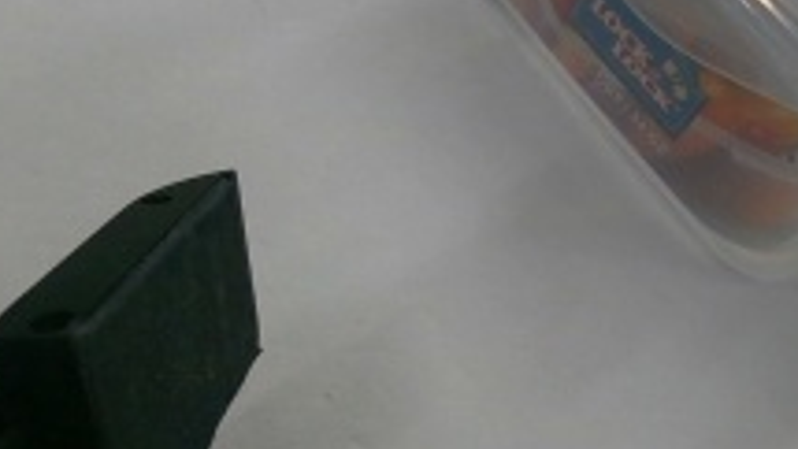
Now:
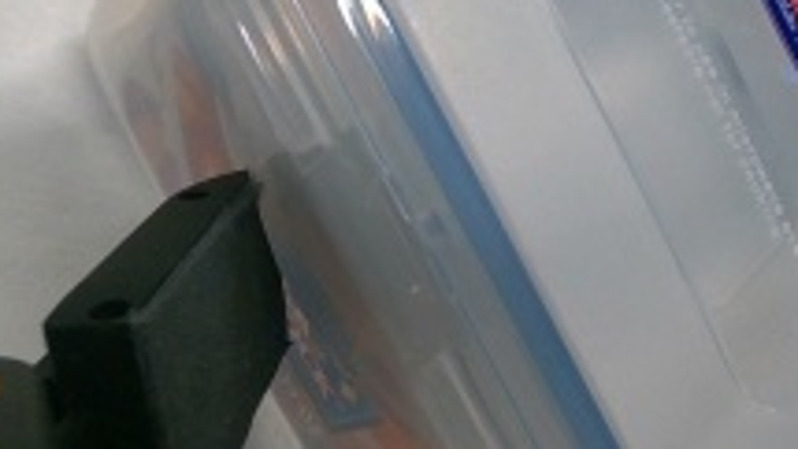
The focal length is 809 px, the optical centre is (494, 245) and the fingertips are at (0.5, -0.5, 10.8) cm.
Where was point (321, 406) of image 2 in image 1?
[663, 121]
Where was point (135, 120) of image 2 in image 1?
out of view
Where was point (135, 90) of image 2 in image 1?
out of view
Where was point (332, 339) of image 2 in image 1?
[665, 50]
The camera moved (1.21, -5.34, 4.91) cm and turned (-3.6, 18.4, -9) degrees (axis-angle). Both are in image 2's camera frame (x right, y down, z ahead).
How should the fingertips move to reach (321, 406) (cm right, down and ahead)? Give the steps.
Match in image 1: (663, 121)
Lens distortion: small
Corrected for the turn = (663, 121) rotated by (3.6, -18.4, 9) degrees = (423, 78)
Shift in y = 78 − 406 = -328 px
Pixels from centre = 78 − 245 = -167 px
Depth = (focal length × move down − pixels from centre × move ahead) ÷ shift = (809 × (-5.34) − (-167) × 4.91) ÷ (-328) = (-4320.06 − (-819.97)) ÷ (-328) = -3500.09 ÷ (-328) = 10.7 cm
Right of the camera = (x − centre x) × depth ÷ focal length = (321 − 494) × 10.7 ÷ 809 = -2.3 cm
Down from the camera = (y − centre y) × depth ÷ focal length = (406 − 245) × 10.7 ÷ 809 = 2.1 cm
From the fingertips = (right, down, depth) − fingertips = (-2.3, 2.1, 10.7) − (0.5, -0.5, 10.8) = (-2.8, 2.6, -0.1) cm
Between the fingers? no
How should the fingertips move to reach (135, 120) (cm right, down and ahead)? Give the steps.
Match in image 1: out of view, so can't triangulate
Depth by eye ≈ 12.5 cm
Right of the camera = (x − centre x) × depth ÷ focal length = (135 − 494) × 12.5 ÷ 809 = -5.5 cm
Down from the camera = (y − centre y) × depth ÷ focal length = (120 − 245) × 12.5 ÷ 809 = -1.9 cm
From the fingertips = (right, down, depth) − fingertips = (-5.5, -1.9, 12.5) − (0.5, -0.5, 10.8) = (-6.0, -1.4, 1.7) cm
Between the fingers? no
